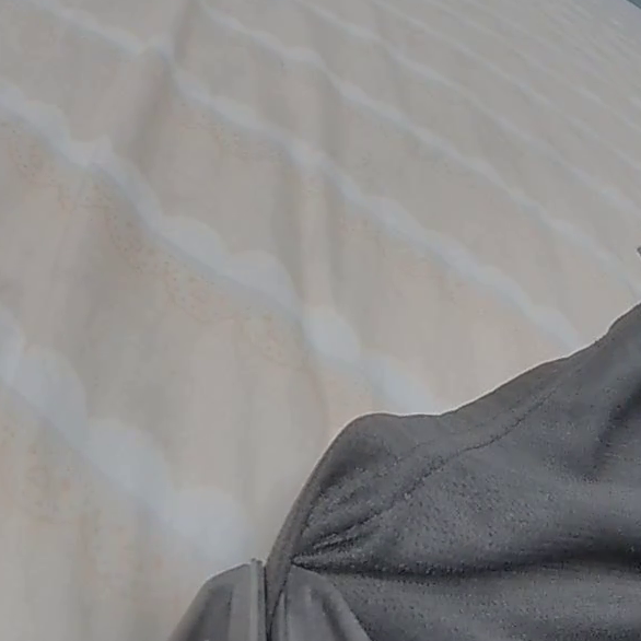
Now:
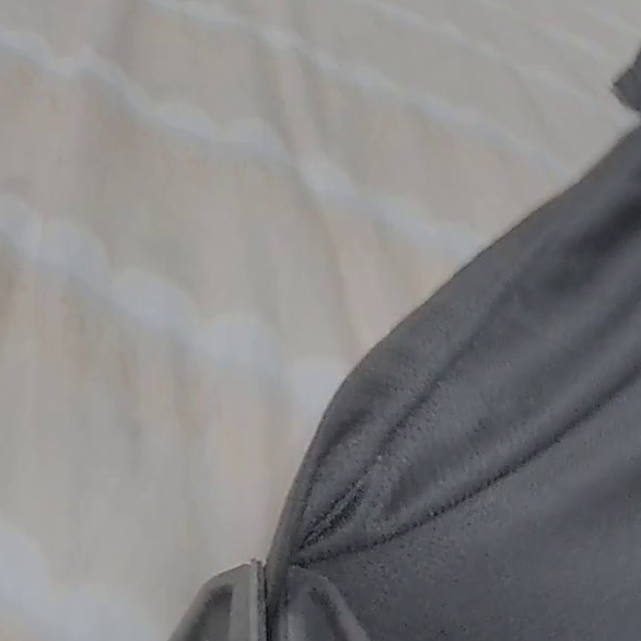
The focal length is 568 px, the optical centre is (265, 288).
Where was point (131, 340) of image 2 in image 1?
[96, 503]
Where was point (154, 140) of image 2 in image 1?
[158, 263]
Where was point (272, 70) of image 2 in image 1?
[296, 195]
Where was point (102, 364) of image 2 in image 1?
[61, 526]
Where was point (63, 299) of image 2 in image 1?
[32, 441]
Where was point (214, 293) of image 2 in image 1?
[193, 460]
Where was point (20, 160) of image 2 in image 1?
[11, 262]
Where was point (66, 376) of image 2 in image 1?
[21, 533]
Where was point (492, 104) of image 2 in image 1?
[515, 261]
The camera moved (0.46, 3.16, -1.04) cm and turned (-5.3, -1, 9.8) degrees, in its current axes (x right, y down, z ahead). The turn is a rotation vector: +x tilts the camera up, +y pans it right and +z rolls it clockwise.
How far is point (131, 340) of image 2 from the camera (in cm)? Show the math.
Same point in image 1: (96, 503)
Lens distortion: too large to triangulate
Estimated depth ≈ 14.3 cm
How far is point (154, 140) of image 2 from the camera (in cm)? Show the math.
Same point in image 1: (158, 263)
Lens distortion: small
With the camera's turn undone = (158, 263) rotated by (5.3, 1, -9.8) degrees = (160, 228)
Parallax in y = 228 - 140 = 88 px
Pixels from centre = 228 - 288 = -60 px
Depth = (focal length × move down - pixels from centre × move ahead) / parallax = (568 × 3.16 - (-60) × (-1.04)) / 88 = (1794.88 - 62.4) / 88 = 1732.48 / 88 = 19.7 cm
